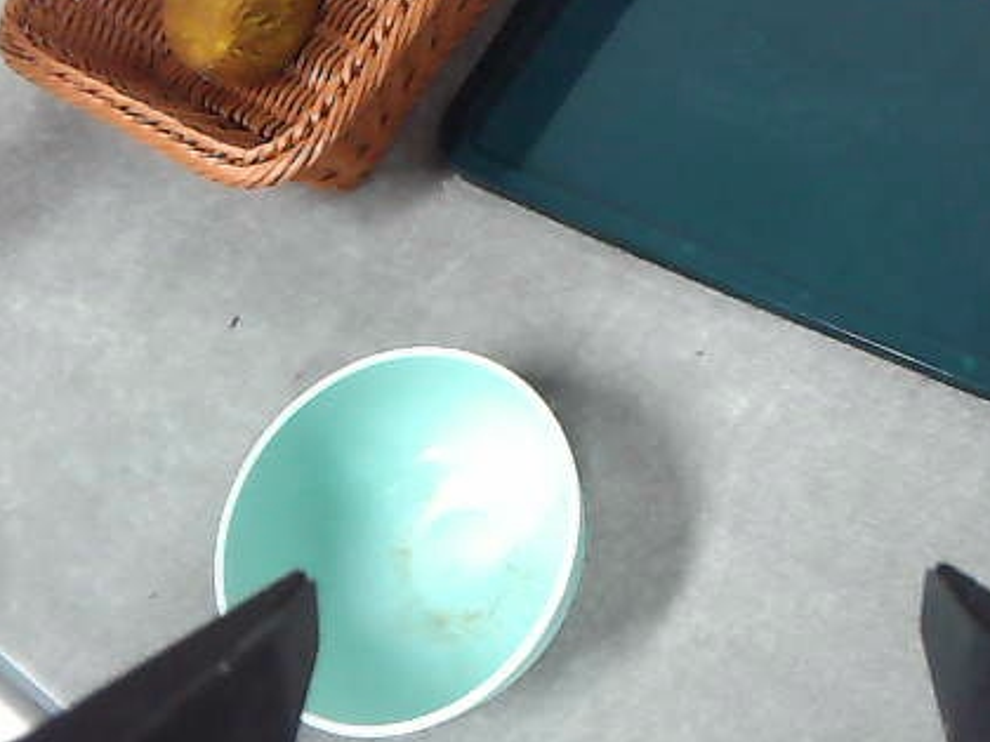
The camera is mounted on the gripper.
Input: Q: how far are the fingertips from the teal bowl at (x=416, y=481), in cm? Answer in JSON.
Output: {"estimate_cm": 27.7}
